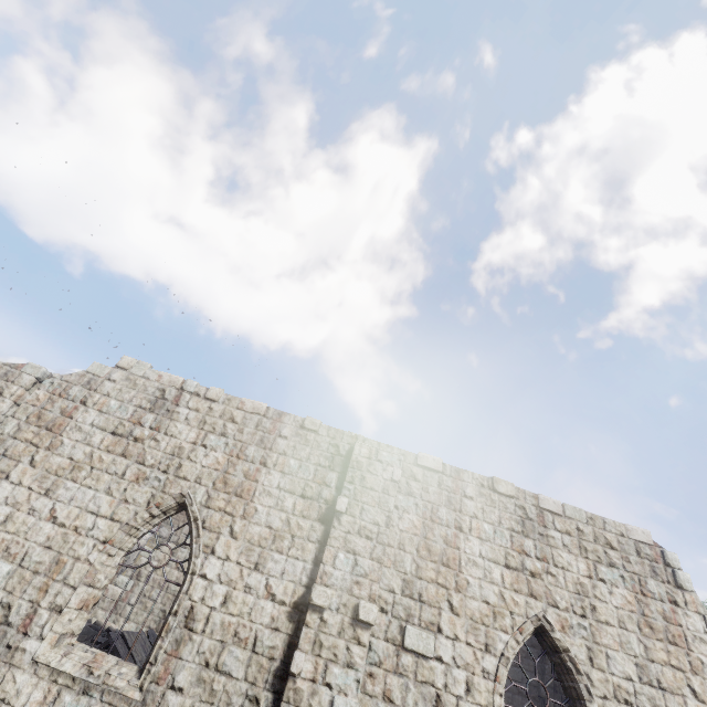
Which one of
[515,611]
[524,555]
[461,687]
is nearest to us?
[461,687]

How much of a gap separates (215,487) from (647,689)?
9.88 meters

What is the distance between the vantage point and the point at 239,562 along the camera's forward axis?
24.7 feet

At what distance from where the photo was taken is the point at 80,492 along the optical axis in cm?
799

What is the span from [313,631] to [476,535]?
4.20 m

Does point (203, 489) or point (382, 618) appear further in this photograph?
point (203, 489)

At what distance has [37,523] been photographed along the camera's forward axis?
753 centimetres

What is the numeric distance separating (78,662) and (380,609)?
18.4ft

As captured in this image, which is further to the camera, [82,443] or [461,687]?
[82,443]

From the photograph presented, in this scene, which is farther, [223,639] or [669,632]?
[669,632]

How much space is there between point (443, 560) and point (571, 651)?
2960 millimetres

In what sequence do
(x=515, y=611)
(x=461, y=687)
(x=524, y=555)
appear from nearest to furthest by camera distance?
(x=461, y=687) → (x=515, y=611) → (x=524, y=555)

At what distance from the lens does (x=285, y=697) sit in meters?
6.14

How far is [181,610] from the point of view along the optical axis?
22.7 ft

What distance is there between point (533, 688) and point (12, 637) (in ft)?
58.2

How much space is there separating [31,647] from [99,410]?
4775 mm

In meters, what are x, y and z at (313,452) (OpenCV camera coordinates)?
(-1.04, 2.56, 9.16)

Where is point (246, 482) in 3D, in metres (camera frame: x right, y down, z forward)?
(-2.57, 3.10, 8.51)

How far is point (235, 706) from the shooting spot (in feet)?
20.5

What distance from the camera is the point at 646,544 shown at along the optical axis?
28.8 ft

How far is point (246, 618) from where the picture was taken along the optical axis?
7.00 m

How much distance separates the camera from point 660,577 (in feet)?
27.4

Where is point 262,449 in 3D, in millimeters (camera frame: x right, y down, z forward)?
(-2328, 2441, 9031)
